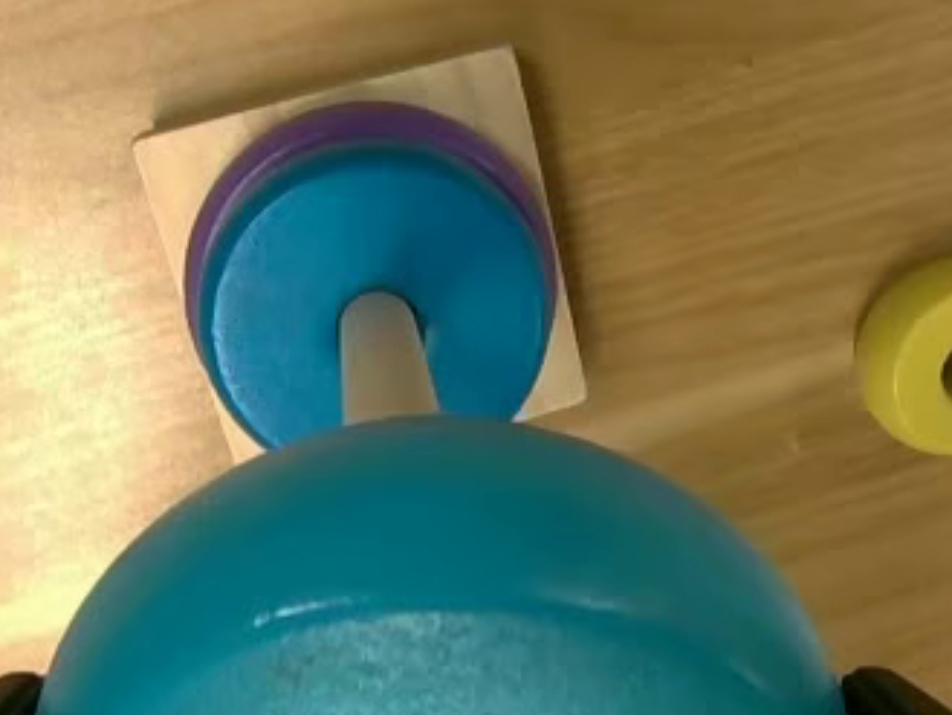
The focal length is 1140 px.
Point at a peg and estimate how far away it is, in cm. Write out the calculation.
Pixel: (386, 363)
Edge pixels: (339, 361), (423, 351)
Apparent size = sqrt((423 - 339)**2 + (361 - 351)**2) = 85 px
True size ~ 1.4 cm
Depth = focal length * true size / apparent size = 1140 * 1.4 / 85 = 18.8 cm
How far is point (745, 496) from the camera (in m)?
0.30
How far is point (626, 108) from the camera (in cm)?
26.4
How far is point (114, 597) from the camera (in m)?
0.08
